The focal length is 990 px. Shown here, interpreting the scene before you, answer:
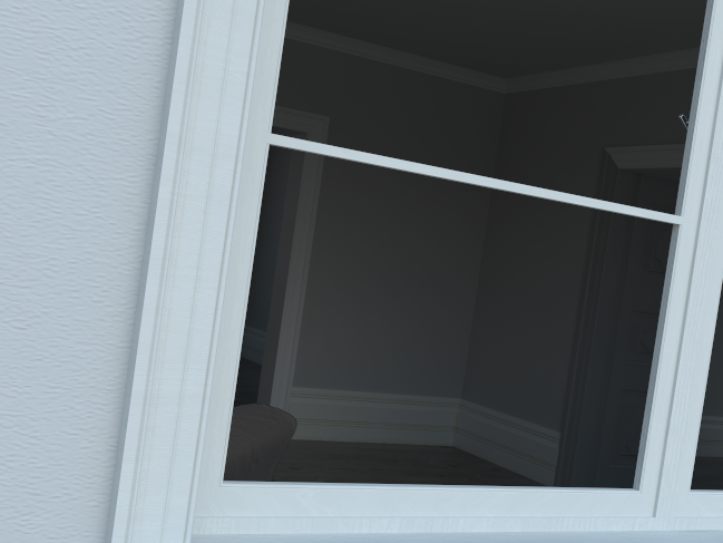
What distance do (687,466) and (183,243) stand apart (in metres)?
1.33

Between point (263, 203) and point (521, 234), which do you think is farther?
point (263, 203)

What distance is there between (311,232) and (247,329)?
15.4ft

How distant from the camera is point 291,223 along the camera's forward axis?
6.70 m

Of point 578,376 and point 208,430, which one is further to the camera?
point 578,376

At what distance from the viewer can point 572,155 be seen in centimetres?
662

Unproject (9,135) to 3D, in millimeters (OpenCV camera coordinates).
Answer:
(-481, -185, 1355)

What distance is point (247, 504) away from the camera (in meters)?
1.71

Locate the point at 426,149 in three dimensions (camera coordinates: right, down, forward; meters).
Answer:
(0.46, -0.87, 7.09)

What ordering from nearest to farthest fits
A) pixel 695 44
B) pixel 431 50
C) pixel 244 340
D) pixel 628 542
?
pixel 628 542 → pixel 695 44 → pixel 431 50 → pixel 244 340

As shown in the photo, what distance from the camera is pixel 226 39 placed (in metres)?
1.48

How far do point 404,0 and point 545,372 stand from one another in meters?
2.62

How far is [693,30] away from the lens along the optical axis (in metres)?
5.30

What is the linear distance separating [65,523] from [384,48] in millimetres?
5707

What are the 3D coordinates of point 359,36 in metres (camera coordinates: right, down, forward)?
(-0.01, -1.55, 6.57)

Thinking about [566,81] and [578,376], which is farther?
[566,81]

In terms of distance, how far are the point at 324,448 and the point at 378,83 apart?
8.29ft

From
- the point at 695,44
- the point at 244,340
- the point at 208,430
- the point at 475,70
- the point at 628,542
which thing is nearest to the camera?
the point at 208,430

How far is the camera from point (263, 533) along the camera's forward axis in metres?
1.72

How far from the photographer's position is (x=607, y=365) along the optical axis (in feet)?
20.6

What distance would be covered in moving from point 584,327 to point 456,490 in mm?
4517

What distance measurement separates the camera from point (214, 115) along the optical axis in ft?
4.84

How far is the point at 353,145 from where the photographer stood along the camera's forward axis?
6820 millimetres
